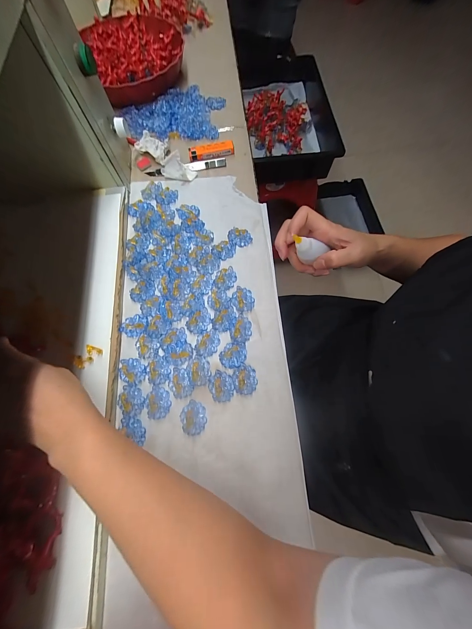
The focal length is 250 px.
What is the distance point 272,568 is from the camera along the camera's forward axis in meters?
0.176

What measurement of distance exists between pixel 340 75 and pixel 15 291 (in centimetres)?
150.7

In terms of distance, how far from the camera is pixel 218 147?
437 millimetres

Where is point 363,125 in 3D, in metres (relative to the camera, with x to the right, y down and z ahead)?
(0.715, -1.060, 1.377)

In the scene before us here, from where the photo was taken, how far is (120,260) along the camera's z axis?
357mm

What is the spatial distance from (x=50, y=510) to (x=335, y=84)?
164.4 cm

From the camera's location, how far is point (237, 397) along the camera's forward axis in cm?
30.4

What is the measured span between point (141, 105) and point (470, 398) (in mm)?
704

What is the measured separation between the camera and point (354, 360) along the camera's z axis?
0.372 m

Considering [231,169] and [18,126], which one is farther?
[231,169]

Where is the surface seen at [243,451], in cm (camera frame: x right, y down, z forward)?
(0.9, 16.0, 28.8)

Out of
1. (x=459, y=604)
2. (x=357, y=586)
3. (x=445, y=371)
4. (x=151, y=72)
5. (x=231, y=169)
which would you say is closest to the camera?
(x=459, y=604)

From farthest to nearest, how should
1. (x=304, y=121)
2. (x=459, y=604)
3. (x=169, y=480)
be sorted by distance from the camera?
(x=304, y=121) → (x=169, y=480) → (x=459, y=604)

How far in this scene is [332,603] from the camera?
0.141 metres

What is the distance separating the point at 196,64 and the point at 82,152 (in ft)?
1.200

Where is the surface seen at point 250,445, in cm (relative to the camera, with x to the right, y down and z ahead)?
(1.7, 15.4, 28.9)

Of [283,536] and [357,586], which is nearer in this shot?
[357,586]

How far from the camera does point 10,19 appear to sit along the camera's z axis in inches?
8.88

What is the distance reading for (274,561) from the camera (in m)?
0.181

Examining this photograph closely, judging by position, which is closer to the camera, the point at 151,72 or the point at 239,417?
the point at 239,417

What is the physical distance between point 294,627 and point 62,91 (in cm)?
51.6

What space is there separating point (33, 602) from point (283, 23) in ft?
4.539

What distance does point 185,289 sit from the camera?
35.4cm
